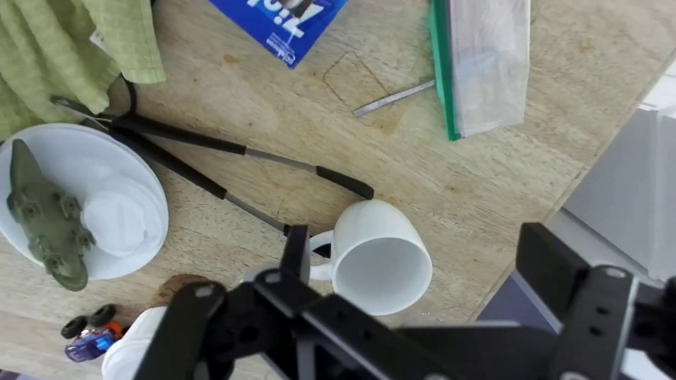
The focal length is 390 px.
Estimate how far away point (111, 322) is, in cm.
48.9
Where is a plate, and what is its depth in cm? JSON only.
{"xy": [119, 155], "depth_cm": 38.3}
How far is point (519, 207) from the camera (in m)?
0.466
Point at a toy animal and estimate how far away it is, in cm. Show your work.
Position in the image: (49, 211)
Edges: (12, 143), (84, 288)
Size in pixels = √((84 − 12)² + (288 − 143)²) = 162 px
Actual size ≈ 16.4 cm
Distance = focal length × actual size ÷ size in pixels = 390 × 16.4 ÷ 162 = 39.5 cm
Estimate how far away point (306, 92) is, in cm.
38.9
